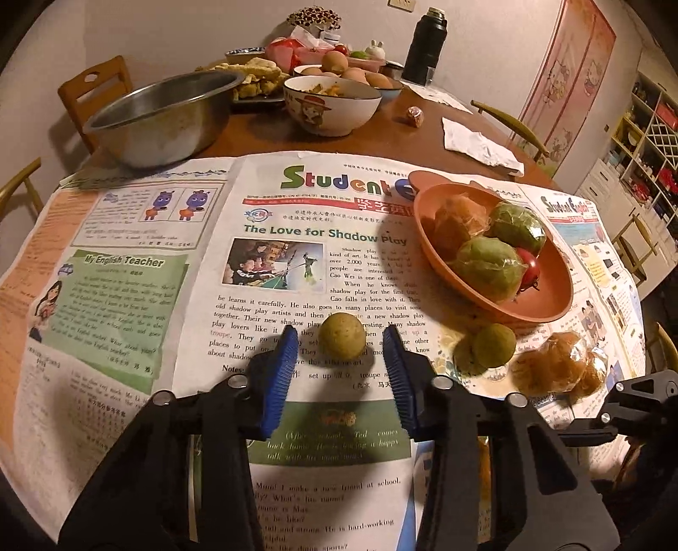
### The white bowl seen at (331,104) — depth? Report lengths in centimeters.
I'd say 22.3 centimeters.

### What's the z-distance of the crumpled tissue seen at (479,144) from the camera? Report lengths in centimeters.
Maybe 36.3 centimeters.

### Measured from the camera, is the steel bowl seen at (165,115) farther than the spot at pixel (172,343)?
yes

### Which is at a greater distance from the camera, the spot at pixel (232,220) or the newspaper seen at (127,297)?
The spot at pixel (232,220) is deeper.

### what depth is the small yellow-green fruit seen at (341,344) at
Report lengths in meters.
The camera is 0.113 meters from the small yellow-green fruit seen at (341,344).

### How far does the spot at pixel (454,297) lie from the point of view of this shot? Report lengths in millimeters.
Somewhere near 160 millimeters.

